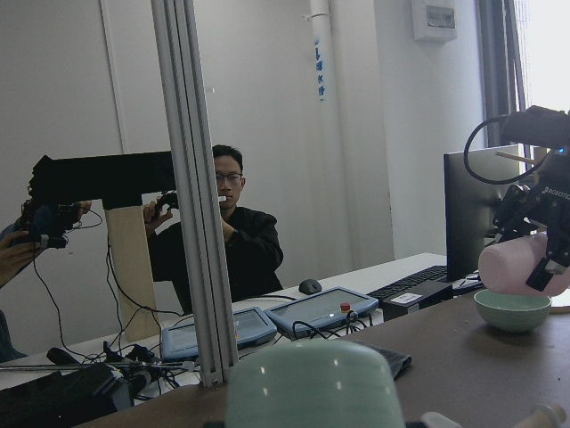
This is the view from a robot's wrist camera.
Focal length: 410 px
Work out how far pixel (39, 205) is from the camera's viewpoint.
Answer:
about 3.7 feet
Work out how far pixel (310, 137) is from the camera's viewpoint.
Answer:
about 9.3 feet
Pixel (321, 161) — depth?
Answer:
about 9.2 feet
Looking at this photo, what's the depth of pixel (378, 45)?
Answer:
about 7.7 feet
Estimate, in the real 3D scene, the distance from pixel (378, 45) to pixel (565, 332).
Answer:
about 6.5 feet
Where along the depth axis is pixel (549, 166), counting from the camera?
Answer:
about 1.5 feet
